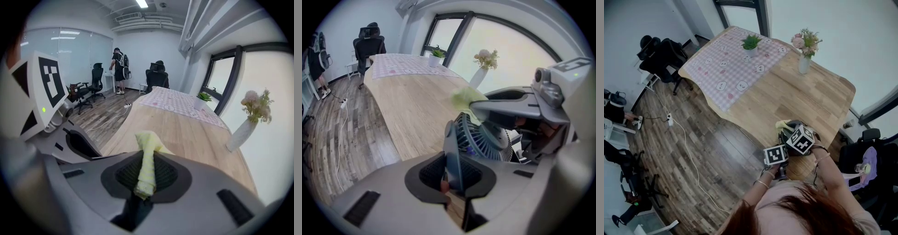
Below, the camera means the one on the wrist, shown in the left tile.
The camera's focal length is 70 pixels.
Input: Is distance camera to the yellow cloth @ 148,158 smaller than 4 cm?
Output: No.
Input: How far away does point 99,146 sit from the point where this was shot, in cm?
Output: 89.0 cm.
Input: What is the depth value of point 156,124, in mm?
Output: 313 mm.
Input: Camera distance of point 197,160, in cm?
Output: 18.6 cm.
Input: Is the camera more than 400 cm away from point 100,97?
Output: No.
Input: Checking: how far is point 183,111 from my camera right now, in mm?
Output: 461 mm.
